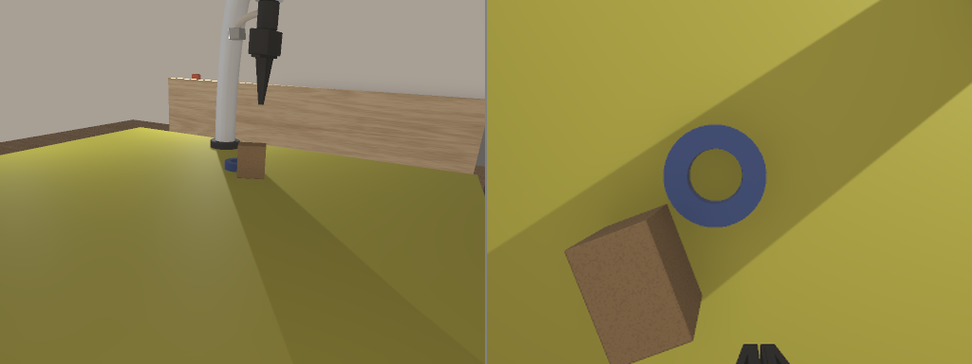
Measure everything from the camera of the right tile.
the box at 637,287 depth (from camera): 0.22m
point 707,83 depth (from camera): 0.29m
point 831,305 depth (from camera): 0.29m
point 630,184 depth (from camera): 0.29m
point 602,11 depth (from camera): 0.28m
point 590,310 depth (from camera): 0.22m
